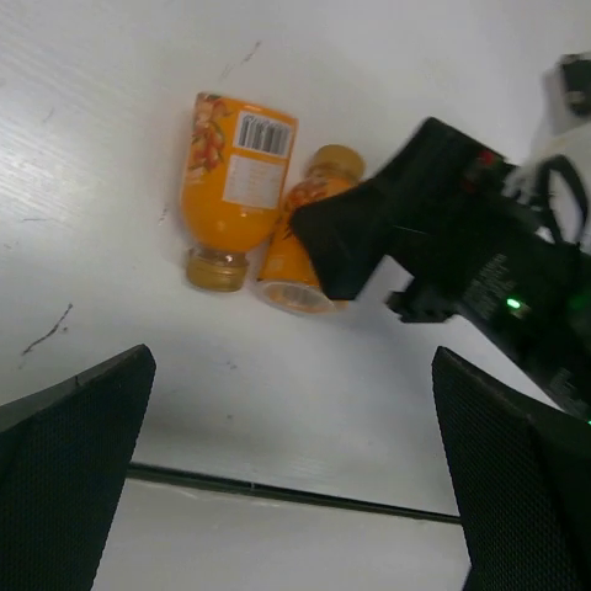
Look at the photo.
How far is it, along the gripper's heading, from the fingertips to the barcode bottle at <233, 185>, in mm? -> approximately 142 millimetres
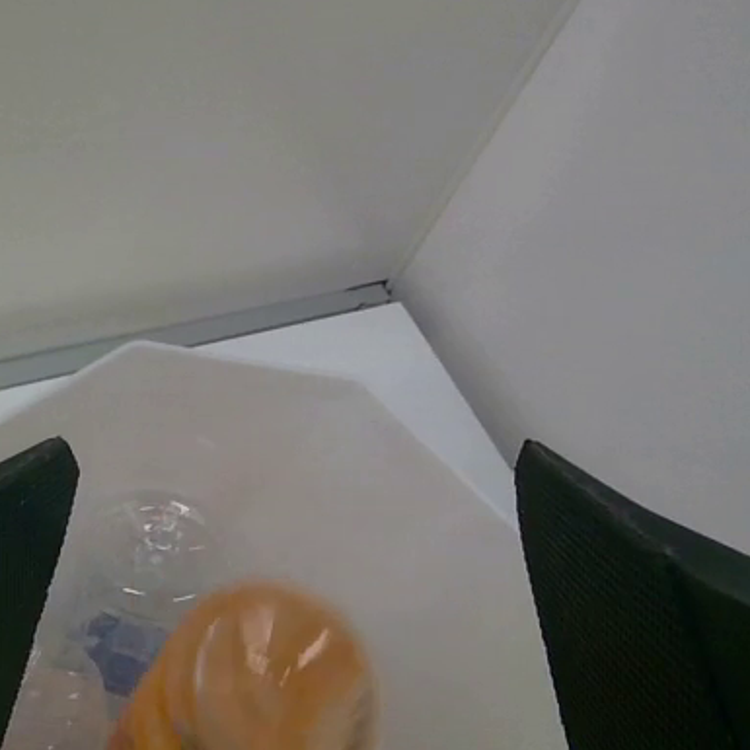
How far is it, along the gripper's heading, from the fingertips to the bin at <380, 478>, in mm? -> approximately 78 millimetres
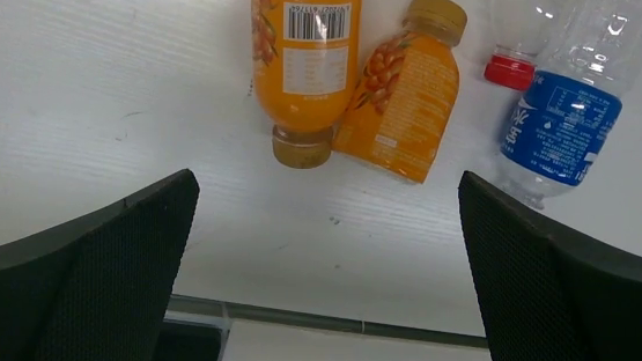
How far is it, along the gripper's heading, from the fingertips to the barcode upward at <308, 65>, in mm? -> approximately 100 millimetres
